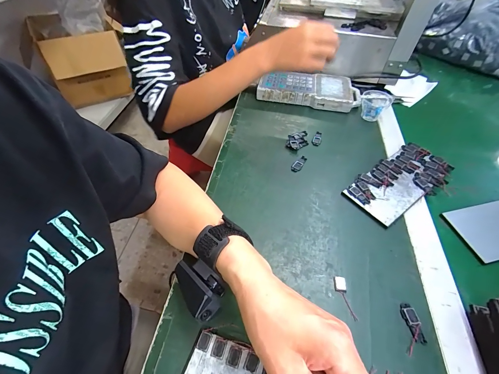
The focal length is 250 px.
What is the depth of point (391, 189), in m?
0.41
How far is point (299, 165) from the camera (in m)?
0.44
